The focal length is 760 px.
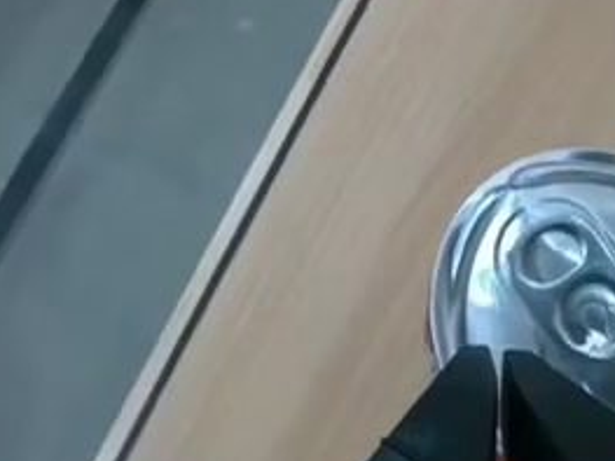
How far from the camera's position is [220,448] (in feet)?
0.897

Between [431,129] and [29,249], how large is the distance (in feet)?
4.556

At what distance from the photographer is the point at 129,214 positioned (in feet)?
4.783

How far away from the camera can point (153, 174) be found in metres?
1.463

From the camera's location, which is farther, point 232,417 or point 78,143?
point 78,143

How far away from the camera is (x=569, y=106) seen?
0.828ft

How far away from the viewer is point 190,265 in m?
1.367

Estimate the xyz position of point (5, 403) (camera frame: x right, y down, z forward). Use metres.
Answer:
(-0.535, 0.314, 1.458)

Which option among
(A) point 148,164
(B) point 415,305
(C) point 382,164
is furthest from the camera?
(A) point 148,164

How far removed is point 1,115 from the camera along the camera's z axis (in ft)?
5.497

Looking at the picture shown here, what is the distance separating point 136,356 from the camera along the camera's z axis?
1.362m

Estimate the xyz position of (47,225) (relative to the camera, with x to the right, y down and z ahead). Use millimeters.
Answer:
(-484, -8, 1537)

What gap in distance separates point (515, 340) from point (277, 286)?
0.177 meters

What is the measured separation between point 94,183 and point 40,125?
0.677 feet

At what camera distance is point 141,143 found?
1.495 m

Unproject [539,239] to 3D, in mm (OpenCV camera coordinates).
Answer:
(35, 1, 111)

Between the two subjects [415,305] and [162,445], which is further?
[162,445]

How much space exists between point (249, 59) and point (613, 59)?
1.238 meters

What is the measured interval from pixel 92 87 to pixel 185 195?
0.349m

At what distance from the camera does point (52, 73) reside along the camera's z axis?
5.408 ft

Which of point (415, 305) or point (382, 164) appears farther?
point (382, 164)

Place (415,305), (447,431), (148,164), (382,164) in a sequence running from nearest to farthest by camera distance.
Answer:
(447,431) < (415,305) < (382,164) < (148,164)

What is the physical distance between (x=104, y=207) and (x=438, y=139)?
129.0 cm
